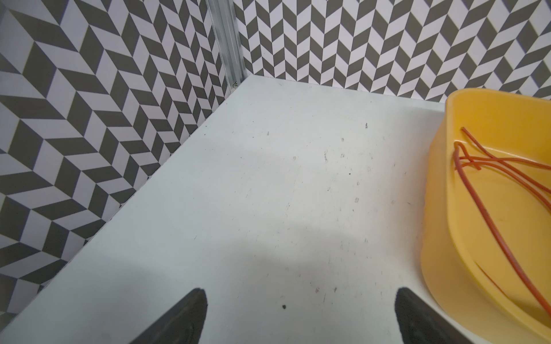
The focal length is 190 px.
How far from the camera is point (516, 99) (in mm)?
242

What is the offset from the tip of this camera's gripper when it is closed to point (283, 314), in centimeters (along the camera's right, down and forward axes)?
(-1.0, 5.0, 7.0)

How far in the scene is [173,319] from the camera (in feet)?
0.25

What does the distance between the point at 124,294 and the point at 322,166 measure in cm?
25.2

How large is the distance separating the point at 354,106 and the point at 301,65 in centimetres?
14.9

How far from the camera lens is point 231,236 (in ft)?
0.68

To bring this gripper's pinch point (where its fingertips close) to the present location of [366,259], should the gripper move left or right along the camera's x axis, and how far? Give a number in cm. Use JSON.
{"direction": "right", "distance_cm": 7.2}

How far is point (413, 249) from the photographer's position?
0.20 meters

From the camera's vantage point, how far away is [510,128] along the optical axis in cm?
25.7

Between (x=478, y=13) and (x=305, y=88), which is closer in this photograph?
(x=478, y=13)

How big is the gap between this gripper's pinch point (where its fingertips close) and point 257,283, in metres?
0.10

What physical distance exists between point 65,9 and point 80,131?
11.1 centimetres

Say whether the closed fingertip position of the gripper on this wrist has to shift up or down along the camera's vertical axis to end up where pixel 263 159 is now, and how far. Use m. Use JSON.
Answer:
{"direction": "up", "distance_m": 0.090}

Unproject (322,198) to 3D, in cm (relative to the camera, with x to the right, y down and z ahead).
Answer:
(3.3, 1.3, 23.9)

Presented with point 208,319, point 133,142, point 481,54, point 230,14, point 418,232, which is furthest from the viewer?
point 230,14

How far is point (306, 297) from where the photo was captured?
6.77 inches

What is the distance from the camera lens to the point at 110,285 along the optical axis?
7.15 inches

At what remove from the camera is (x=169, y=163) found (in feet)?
0.92

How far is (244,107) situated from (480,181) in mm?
387

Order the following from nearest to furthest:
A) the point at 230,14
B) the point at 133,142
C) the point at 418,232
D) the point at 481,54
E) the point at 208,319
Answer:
the point at 208,319 < the point at 418,232 < the point at 133,142 < the point at 481,54 < the point at 230,14

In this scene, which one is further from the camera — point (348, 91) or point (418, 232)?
point (348, 91)

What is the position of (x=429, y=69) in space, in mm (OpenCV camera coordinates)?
(247, -207, 356)

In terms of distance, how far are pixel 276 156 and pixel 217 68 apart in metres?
0.27

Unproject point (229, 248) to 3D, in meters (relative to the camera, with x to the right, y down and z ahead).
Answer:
(-0.069, 0.060, 0.200)

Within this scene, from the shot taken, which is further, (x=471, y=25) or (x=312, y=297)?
(x=471, y=25)

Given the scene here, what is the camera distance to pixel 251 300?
0.17 meters

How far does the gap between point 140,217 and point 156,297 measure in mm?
95
